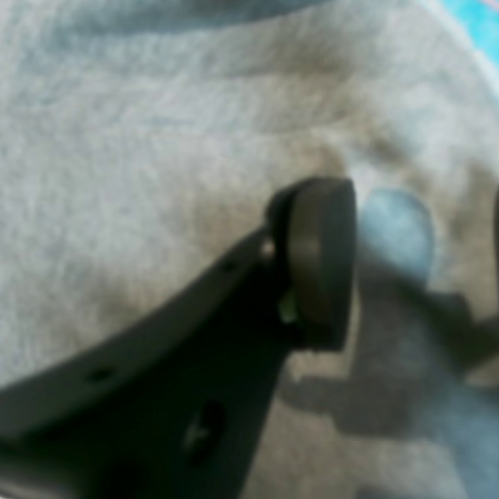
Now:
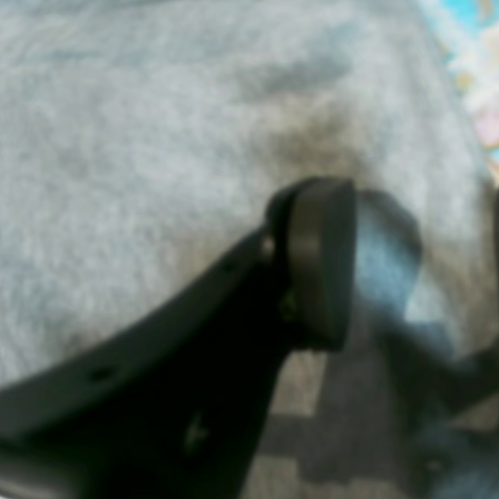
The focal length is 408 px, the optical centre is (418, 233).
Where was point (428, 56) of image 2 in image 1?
[496, 139]
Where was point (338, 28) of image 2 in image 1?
[412, 108]
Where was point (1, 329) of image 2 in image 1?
hidden
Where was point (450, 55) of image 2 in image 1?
out of view
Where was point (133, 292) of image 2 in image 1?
hidden
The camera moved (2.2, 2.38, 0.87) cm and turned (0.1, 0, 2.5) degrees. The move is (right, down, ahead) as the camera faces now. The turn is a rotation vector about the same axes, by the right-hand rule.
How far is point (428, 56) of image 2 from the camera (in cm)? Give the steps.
Match in image 1: (496, 139)
Lens distortion: small
Without the rotation = (496, 139) rotated by (-0.1, 0, -2.5) degrees = (492, 136)
Parallax in y = 136 - 56 = 80 px
Pixels from centre = 136 - 233 = -97 px
Depth = (focal length · move down - pixels from centre · move ahead) / parallax = (408 · 2.38 - (-97) · 0.87) / 80 = (971.04 - (-84.39)) / 80 = 1055.43 / 80 = 13.2 cm
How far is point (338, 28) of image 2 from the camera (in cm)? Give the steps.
Match in image 1: (412, 108)
Lens distortion: small
Without the rotation = (412, 108) rotated by (-0.1, 0, -2.5) degrees = (407, 109)
Parallax in y = 109 - 28 = 81 px
Pixels from centre = 109 - 233 = -124 px
Depth = (focal length · move down - pixels from centre · move ahead) / parallax = (408 · 2.38 - (-124) · 0.87) / 81 = (971.04 - (-107.88)) / 81 = 1078.92 / 81 = 13.3 cm
